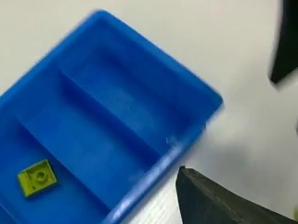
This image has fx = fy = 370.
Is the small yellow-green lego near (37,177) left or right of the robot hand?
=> Going by the photo, left.
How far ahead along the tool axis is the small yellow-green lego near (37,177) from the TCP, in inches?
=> Approx. 6.6in.
